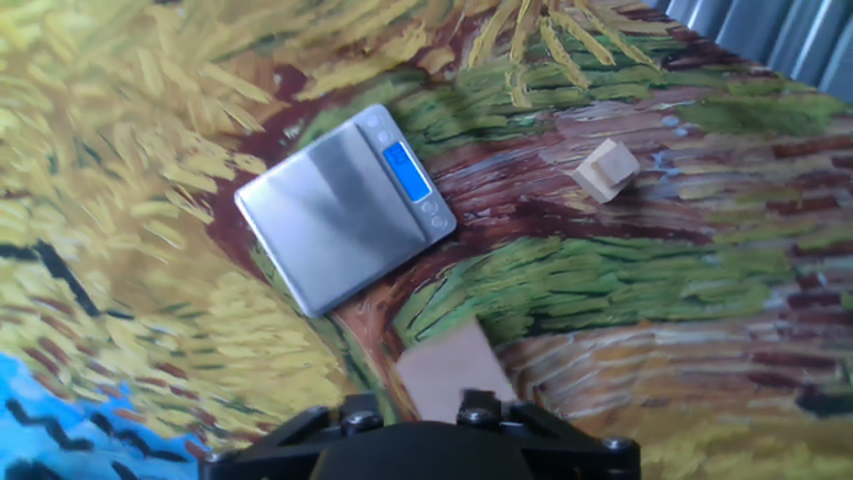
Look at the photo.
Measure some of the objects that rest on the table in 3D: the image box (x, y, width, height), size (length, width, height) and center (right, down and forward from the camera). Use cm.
small wooden block: [572, 139, 68, 64], [3.1, 2.9, 4.8], [11.8, -4.5, 39.8] cm

